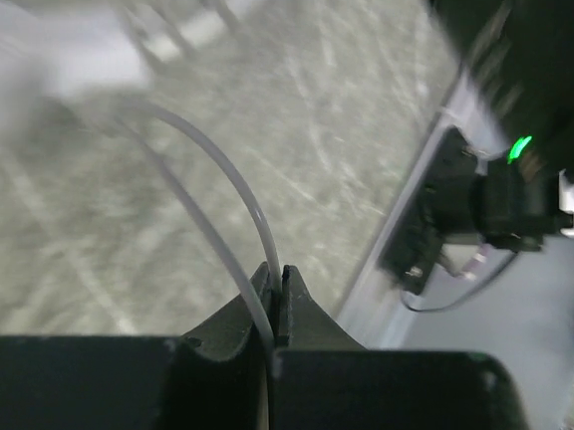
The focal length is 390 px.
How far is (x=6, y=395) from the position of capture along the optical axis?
0.100 ft

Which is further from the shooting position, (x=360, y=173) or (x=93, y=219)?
(x=360, y=173)

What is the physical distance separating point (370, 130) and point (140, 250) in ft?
0.821

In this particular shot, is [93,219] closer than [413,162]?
Yes

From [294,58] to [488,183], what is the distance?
208 millimetres

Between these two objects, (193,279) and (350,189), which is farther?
(350,189)

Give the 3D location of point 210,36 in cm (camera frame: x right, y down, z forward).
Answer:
(-6.0, -14.1, 31.2)

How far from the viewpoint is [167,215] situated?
0.289 m

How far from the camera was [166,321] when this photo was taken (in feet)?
0.935

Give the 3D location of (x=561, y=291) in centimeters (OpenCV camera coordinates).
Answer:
(43.9, 12.2, 60.3)

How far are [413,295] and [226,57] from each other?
0.993 feet

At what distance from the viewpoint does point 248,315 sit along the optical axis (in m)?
0.093

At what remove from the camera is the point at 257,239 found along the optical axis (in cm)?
32.7

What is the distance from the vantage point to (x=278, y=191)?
339mm

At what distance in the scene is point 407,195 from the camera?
0.418m

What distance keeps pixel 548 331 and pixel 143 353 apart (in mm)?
706

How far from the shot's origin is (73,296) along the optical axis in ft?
0.835
